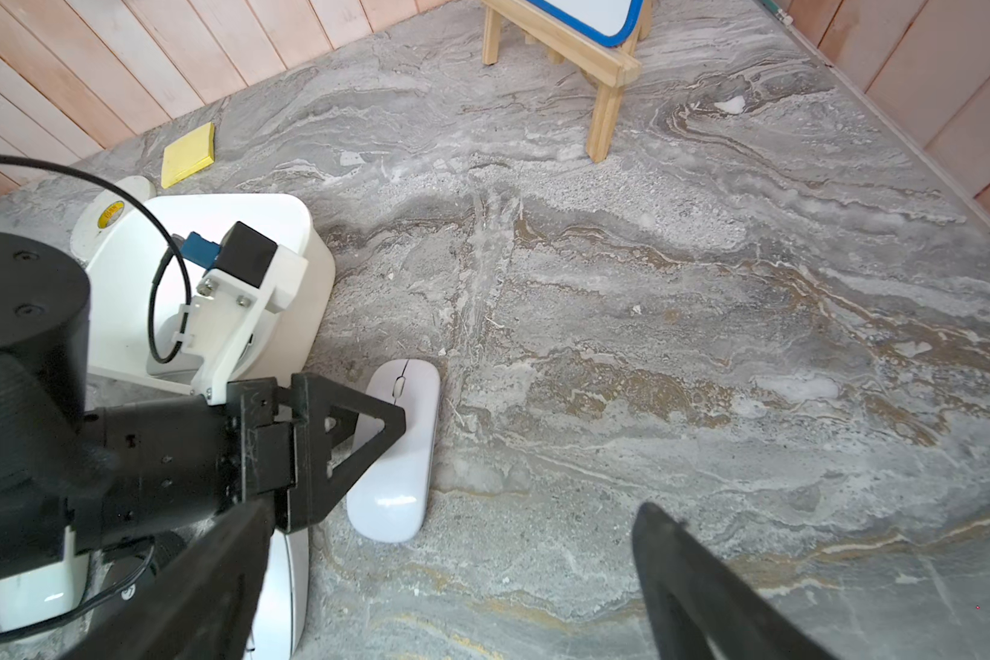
lateral delta fingertips to the white mouse at (386, 500)

Left by 4.4 cm.

What's the along-axis gap between the gripper tips and the white mouse at (386, 500)?

12.5 cm.

